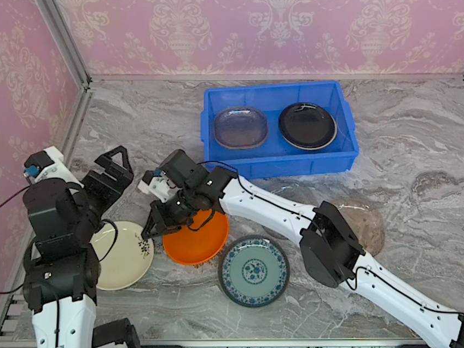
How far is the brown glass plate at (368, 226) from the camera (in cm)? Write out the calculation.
Physical span: about 11.1 cm
Edges: (355, 204), (381, 248)
Span in pixels = sqrt((381 - 355)^2 + (248 - 204)^2) = 51 px
Focal length: about 410 px
Depth = focal length * physical span / span in pixels = 410 * 11.1 / 51 = 89.2 cm
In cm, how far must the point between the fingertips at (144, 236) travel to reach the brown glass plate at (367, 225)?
50.9
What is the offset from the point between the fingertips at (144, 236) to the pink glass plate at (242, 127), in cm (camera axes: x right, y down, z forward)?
21.5, -24.0, 17.9
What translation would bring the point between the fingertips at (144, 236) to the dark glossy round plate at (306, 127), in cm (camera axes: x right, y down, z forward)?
38.5, -24.1, 16.8
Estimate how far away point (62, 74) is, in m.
1.164
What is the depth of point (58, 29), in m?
1.103
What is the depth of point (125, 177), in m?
0.673
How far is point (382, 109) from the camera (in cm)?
117.4
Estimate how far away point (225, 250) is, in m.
0.881
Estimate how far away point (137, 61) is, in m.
1.233
